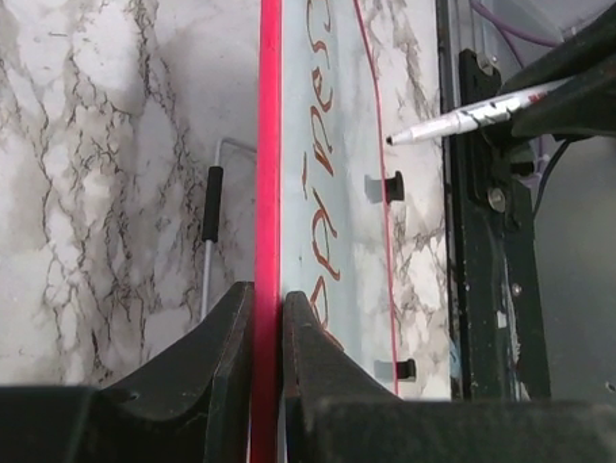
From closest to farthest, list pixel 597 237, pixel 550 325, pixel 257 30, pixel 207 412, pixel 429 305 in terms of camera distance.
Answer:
pixel 207 412 → pixel 257 30 → pixel 429 305 → pixel 550 325 → pixel 597 237

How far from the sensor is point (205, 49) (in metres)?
0.393

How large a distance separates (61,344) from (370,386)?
24.0cm

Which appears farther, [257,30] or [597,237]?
[597,237]

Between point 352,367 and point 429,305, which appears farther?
point 429,305

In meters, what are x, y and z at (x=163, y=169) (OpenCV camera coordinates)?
(-0.094, -0.040, 0.341)

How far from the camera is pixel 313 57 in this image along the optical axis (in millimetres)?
220

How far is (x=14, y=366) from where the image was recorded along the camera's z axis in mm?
257

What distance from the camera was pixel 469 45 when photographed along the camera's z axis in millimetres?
651

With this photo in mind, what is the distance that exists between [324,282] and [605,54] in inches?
5.80

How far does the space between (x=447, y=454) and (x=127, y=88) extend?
13.85 inches

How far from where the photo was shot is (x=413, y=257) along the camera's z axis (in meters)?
0.474

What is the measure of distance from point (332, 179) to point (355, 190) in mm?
65

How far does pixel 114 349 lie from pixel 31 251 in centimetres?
7.0

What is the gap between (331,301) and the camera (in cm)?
20.8

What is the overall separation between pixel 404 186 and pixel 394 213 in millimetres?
25

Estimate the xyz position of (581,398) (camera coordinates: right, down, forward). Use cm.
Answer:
(29.5, 18.1, 57.7)

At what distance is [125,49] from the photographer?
350 millimetres

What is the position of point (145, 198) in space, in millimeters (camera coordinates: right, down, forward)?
(-101, -21, 327)

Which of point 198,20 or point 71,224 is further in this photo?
point 198,20

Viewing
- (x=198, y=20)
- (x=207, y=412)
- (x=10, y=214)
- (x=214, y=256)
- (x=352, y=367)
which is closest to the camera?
(x=207, y=412)

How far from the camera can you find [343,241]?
24.4cm

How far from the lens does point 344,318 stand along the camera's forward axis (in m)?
0.233
